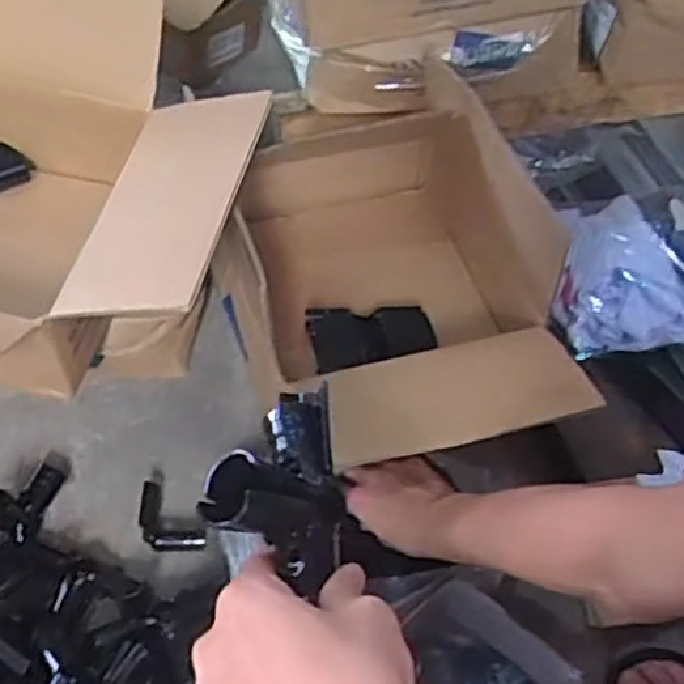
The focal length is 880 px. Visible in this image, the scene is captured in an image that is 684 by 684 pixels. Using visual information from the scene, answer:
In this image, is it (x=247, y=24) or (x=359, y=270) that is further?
(x=247, y=24)

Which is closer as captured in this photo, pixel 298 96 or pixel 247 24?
pixel 298 96

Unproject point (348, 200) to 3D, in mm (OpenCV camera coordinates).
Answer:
(8, -168, 1049)

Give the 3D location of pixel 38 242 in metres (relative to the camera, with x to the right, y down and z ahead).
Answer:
(-0.329, -0.108, 0.955)

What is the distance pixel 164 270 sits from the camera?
0.918 meters

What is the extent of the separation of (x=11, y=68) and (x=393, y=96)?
40.9 cm

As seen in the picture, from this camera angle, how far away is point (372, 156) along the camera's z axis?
1.007 metres

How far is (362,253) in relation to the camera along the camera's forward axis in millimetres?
1061

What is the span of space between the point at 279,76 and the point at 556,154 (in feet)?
1.576

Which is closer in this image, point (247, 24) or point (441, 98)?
point (441, 98)

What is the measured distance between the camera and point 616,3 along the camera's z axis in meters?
1.038

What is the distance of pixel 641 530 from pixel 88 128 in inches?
27.06

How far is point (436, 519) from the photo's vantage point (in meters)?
0.752

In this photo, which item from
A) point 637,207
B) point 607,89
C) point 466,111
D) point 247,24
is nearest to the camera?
point 466,111

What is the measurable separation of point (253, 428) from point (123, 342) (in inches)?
7.21

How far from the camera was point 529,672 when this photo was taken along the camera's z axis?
792mm

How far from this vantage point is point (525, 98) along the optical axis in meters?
1.074

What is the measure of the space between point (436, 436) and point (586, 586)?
0.701 feet

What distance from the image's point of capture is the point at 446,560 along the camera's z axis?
0.744 m

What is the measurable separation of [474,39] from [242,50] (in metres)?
0.453

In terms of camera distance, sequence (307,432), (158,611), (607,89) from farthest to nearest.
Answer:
(607,89) → (158,611) → (307,432)

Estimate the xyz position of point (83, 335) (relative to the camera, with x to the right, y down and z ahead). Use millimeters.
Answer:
(-235, -6, 800)

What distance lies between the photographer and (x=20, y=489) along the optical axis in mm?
917
